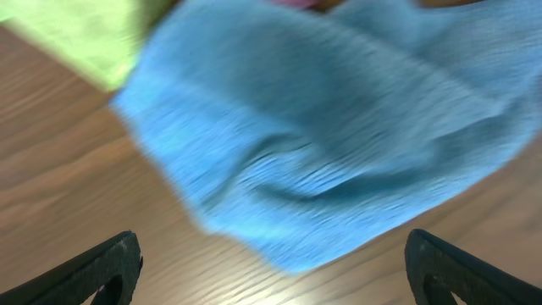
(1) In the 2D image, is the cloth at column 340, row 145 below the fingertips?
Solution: No
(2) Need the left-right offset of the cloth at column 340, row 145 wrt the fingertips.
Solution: Right by 0.046 m
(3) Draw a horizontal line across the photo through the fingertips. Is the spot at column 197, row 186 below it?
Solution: No
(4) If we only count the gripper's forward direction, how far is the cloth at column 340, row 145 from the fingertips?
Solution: Around 0.092 m
